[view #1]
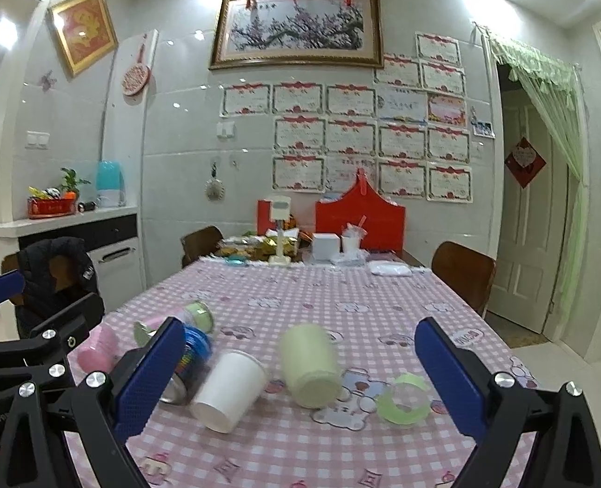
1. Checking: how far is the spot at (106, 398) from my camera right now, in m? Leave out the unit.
0.06
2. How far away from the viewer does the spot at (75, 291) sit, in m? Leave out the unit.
0.92
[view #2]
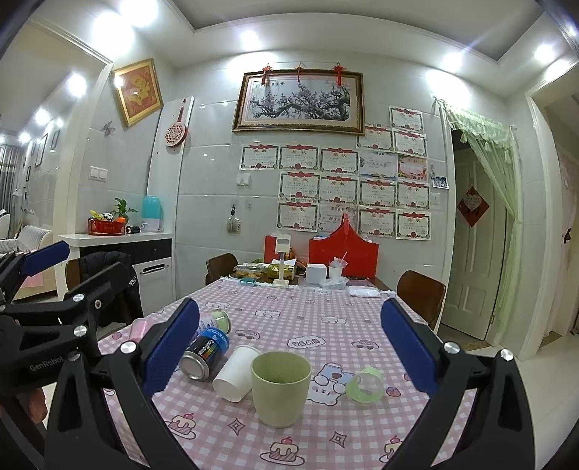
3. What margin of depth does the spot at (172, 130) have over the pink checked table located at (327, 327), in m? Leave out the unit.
0.98
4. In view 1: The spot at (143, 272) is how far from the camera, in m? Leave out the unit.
1.65
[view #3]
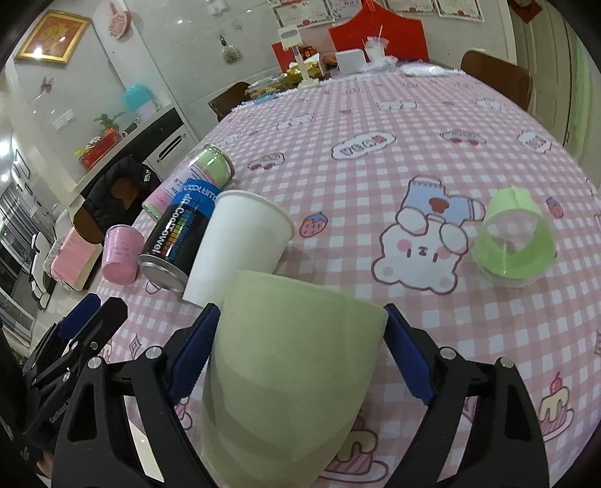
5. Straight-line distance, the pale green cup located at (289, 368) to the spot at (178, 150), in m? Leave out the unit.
1.60
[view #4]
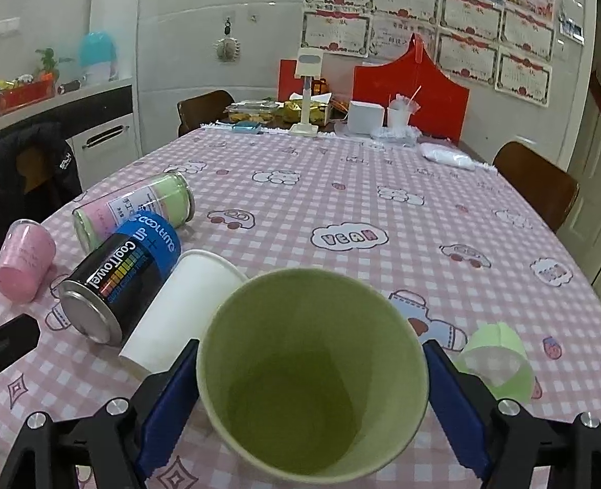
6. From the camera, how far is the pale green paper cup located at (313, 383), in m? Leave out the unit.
0.15
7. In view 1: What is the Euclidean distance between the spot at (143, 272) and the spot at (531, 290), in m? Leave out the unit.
2.92
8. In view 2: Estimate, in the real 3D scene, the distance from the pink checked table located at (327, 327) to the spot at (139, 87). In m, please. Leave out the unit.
2.13
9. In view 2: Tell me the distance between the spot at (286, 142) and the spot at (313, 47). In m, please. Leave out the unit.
1.01
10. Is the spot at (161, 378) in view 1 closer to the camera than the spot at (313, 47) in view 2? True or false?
True.
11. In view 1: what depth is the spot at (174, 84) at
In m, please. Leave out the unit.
1.43
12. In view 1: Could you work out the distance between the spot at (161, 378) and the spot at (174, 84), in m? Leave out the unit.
1.83
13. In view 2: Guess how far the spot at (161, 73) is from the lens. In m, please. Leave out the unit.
1.49
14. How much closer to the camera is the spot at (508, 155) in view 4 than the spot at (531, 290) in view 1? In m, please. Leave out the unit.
0.93
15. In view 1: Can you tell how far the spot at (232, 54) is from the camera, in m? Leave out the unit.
1.36
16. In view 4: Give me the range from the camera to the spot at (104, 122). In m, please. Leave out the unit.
1.19
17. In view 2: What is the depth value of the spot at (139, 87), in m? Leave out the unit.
1.28
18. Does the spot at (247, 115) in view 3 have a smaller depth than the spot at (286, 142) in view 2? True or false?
True.
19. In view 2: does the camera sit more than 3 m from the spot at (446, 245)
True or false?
False.
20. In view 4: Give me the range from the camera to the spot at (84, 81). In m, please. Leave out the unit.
1.13
